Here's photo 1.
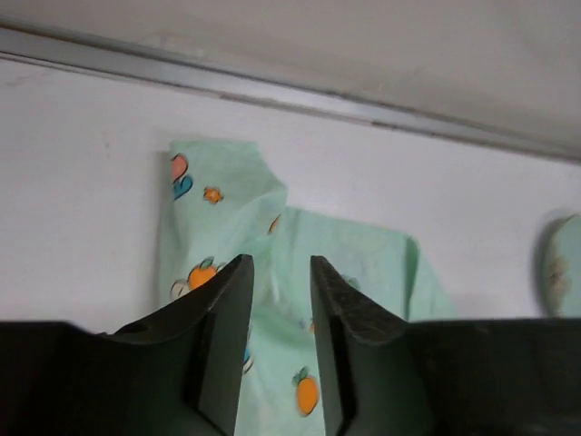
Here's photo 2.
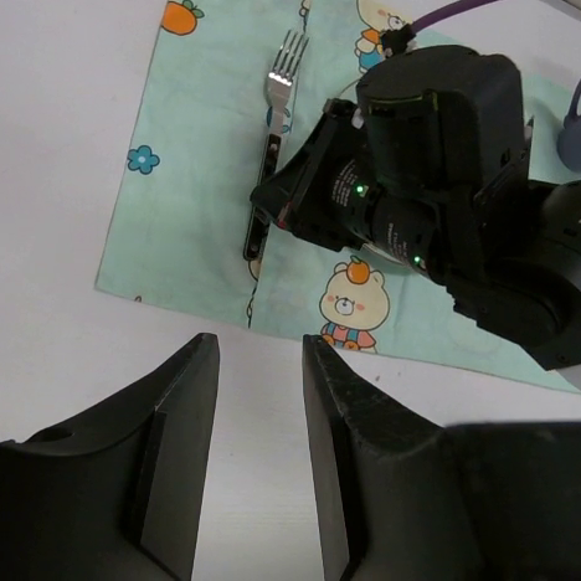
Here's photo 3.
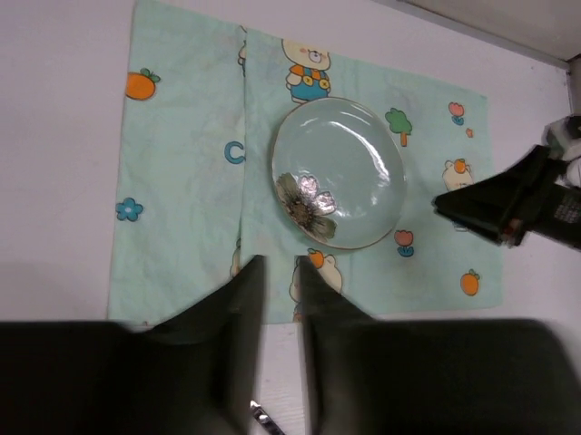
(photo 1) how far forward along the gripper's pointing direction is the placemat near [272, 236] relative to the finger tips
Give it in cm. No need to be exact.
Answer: 13 cm
